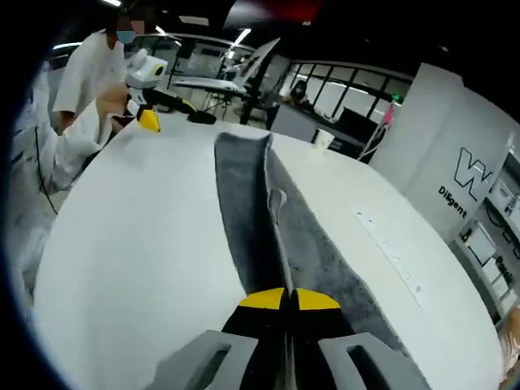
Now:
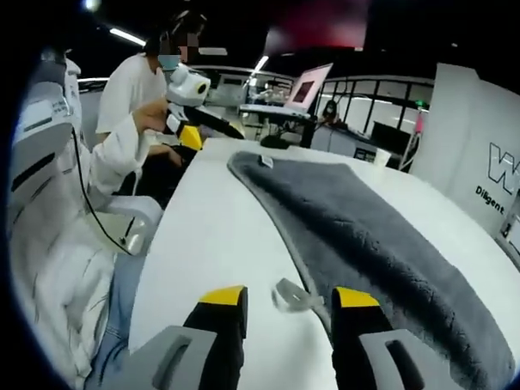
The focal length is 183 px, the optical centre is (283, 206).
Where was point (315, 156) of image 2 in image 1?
[242, 131]
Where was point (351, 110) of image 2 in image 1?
[324, 93]
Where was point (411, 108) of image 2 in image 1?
[385, 100]
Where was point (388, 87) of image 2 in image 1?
[365, 76]
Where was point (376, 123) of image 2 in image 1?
[345, 109]
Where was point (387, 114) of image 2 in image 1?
[359, 102]
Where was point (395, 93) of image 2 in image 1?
[372, 83]
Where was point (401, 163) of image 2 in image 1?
[363, 151]
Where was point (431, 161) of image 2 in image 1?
[395, 154]
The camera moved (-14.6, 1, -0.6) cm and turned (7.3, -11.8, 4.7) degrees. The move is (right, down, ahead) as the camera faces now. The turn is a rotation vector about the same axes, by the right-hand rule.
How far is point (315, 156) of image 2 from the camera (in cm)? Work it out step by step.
In image 1: (242, 131)
Lens distortion: too large to triangulate
Depth by eye: about 61.5 cm
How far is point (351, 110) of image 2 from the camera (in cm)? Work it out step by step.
In image 1: (324, 93)
Lens distortion: too large to triangulate
Depth by eye: about 456.0 cm
